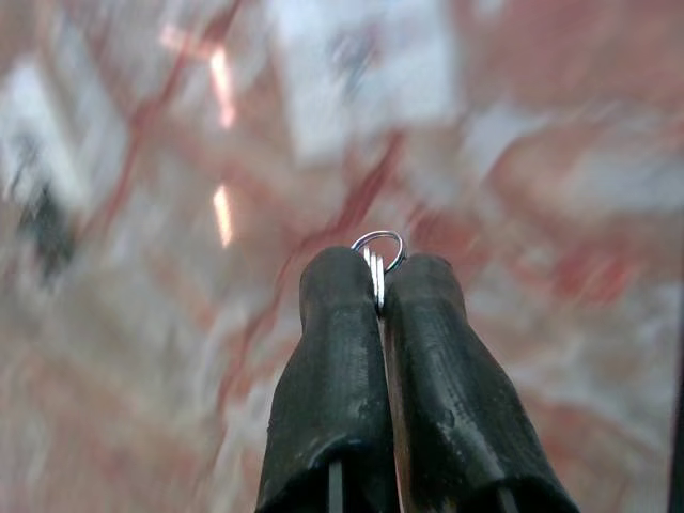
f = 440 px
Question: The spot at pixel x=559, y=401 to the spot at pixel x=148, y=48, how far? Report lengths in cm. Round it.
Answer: Around 36 centimetres.

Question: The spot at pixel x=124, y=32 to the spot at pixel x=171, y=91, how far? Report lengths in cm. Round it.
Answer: Around 5 centimetres.

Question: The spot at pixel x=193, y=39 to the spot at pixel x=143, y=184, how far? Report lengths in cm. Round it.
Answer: Around 12 centimetres.

